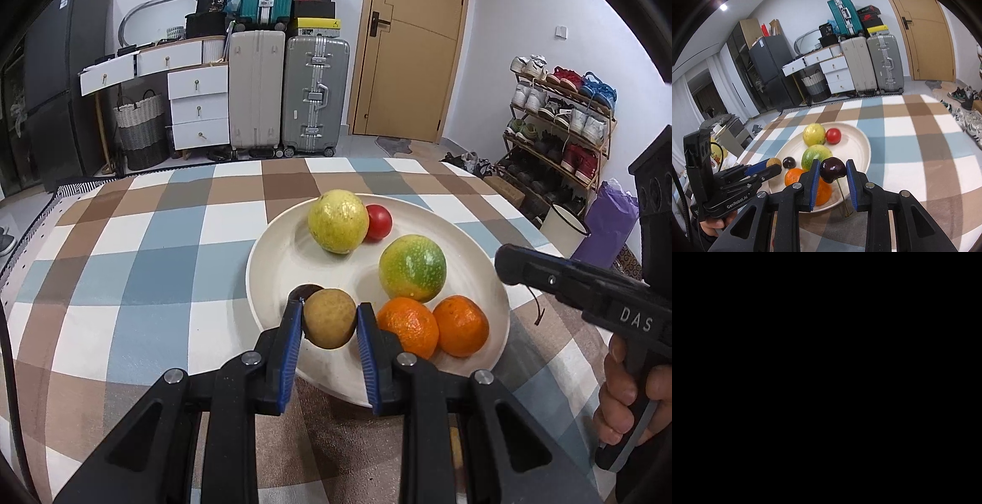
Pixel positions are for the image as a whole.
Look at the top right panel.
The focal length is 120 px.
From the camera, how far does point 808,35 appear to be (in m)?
1.695

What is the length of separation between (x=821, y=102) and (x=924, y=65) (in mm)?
2174

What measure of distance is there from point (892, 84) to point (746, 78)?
353.3 centimetres

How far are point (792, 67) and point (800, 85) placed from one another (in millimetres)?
522

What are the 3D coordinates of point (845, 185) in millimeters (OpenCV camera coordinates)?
(21, 82, 180)

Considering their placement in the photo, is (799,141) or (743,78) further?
(743,78)

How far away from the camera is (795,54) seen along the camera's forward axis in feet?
6.887

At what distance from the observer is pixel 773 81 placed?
81.27 inches

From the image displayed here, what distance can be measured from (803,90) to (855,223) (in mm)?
2427

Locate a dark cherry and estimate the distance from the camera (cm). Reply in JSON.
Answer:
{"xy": [833, 170], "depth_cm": 11.9}

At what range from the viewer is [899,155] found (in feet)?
0.615

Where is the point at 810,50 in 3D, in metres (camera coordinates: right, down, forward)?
(-0.444, -1.679, 1.920)

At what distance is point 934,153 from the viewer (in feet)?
0.510

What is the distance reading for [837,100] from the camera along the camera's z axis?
1820 millimetres

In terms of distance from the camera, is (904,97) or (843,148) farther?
(904,97)

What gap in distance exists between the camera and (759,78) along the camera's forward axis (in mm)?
2288

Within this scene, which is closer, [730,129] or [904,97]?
[904,97]

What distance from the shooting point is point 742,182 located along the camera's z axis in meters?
0.139
